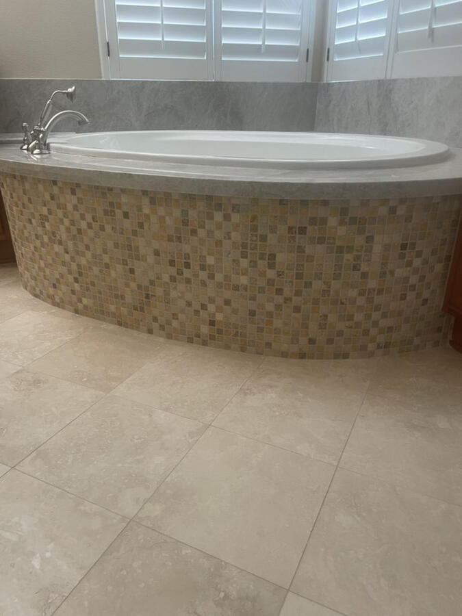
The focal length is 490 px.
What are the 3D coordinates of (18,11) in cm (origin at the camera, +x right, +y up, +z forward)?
(-104, 144, 237)

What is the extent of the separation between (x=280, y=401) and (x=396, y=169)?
0.77 m

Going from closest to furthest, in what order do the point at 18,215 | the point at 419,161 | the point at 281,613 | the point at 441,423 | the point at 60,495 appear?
the point at 281,613, the point at 60,495, the point at 441,423, the point at 419,161, the point at 18,215

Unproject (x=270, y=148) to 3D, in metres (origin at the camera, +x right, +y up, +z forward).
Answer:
(0.21, 0.83, 2.54)

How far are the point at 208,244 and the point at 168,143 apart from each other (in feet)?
4.39

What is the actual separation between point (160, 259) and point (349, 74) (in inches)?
71.9

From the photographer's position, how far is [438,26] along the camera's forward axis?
6.75ft

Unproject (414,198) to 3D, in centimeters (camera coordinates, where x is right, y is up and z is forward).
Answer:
(51, 31, 135)

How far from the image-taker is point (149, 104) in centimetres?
268

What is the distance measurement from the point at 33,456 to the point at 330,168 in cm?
111

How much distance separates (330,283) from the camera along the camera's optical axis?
1422 millimetres

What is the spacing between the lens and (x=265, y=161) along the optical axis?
1.46 metres

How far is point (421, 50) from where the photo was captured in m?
2.17

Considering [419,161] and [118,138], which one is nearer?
[419,161]

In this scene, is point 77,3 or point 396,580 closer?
point 396,580

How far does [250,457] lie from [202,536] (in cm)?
24

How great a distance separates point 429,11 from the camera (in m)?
2.09

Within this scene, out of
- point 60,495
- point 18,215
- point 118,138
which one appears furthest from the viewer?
point 118,138

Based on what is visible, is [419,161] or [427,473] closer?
[427,473]

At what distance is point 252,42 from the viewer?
2723mm

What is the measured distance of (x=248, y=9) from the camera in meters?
2.65

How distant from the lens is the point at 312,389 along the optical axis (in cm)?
138

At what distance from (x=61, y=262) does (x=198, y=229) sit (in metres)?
0.62
